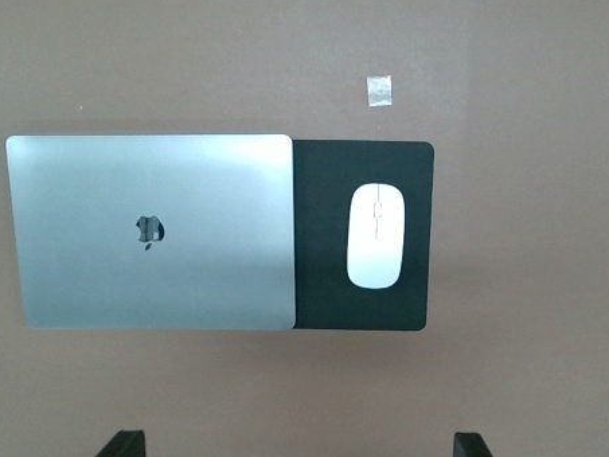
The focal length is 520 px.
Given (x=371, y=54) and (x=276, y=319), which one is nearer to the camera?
(x=371, y=54)

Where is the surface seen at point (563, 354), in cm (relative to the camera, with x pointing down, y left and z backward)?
(14.2, -29.3, -56.5)

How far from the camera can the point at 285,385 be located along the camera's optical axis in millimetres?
595

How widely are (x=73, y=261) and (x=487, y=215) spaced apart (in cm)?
45.3

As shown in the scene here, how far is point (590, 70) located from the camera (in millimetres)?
521

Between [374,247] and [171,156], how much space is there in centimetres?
23.5

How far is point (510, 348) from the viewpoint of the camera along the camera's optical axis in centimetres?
56.9

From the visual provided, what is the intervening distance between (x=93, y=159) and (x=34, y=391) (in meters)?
0.288

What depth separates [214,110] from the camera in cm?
55.8

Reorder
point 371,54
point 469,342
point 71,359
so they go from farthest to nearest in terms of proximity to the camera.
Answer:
point 71,359
point 469,342
point 371,54

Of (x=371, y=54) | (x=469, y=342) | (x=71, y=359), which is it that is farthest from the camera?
(x=71, y=359)

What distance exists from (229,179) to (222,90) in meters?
0.093

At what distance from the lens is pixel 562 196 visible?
0.541m

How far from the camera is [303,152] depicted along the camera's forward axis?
55.4cm

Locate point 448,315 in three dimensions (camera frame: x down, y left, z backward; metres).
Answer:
(0.097, -0.160, -0.569)

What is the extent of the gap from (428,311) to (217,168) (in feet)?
0.906

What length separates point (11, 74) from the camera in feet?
1.866

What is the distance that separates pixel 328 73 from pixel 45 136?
0.306 meters

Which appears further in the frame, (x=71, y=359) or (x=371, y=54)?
(x=71, y=359)

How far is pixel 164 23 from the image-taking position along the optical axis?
1.800ft

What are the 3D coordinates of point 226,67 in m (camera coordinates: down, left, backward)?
(-0.166, 0.080, -0.550)

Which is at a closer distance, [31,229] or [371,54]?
[371,54]

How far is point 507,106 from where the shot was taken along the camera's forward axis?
1.748 ft
